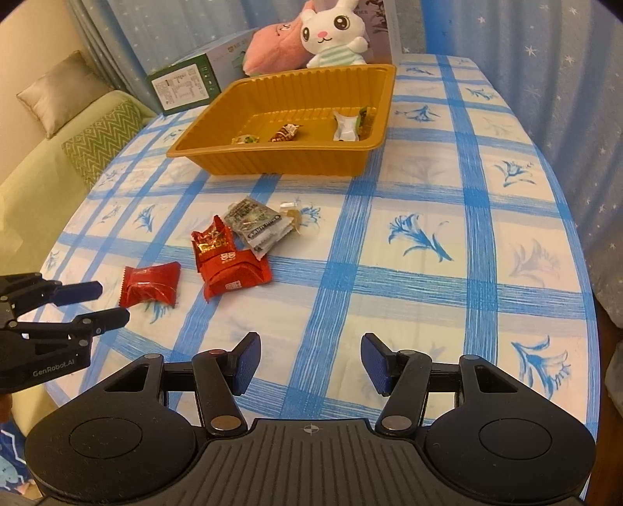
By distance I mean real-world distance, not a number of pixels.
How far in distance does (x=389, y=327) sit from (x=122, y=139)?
139.6 cm

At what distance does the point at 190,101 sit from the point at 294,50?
26.7cm

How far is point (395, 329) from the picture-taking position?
0.683 feet

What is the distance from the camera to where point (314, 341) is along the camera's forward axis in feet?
0.715

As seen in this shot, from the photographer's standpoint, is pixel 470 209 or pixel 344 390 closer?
pixel 344 390

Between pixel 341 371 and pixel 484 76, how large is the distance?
0.618 m

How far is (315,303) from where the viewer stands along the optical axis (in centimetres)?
23.7

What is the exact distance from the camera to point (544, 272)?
7.70 inches

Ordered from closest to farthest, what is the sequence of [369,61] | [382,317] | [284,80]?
[382,317] < [284,80] < [369,61]

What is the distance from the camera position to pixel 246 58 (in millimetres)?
509

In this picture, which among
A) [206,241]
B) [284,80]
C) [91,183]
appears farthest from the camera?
[91,183]

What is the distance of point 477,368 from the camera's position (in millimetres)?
76

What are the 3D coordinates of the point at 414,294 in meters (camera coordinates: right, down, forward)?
(0.082, 0.019, 0.220)

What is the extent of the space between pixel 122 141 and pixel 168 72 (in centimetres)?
77.7

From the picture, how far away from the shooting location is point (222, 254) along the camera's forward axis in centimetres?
26.3

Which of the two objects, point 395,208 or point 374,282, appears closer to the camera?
point 374,282

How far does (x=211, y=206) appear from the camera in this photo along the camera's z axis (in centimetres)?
34.3

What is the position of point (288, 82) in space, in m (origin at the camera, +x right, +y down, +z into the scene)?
(-0.034, -0.293, 0.387)

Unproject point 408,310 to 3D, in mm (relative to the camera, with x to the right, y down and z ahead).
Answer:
(75, 32, 214)

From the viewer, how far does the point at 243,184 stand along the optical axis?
1.150ft

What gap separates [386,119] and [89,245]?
470mm

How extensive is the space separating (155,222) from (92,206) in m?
0.248

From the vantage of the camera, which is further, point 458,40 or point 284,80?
point 458,40
